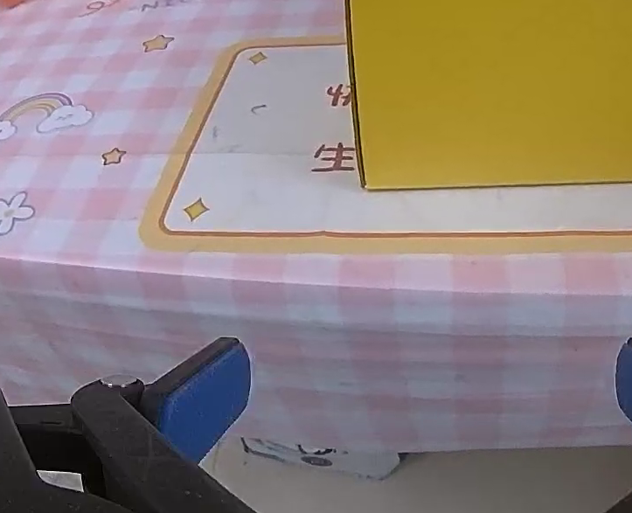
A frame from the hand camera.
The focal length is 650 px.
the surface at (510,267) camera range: 29 centimetres.
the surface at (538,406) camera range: 33 centimetres.
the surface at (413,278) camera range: 29 centimetres.
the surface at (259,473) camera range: 99 centimetres.
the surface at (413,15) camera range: 26 centimetres.
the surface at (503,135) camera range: 30 centimetres.
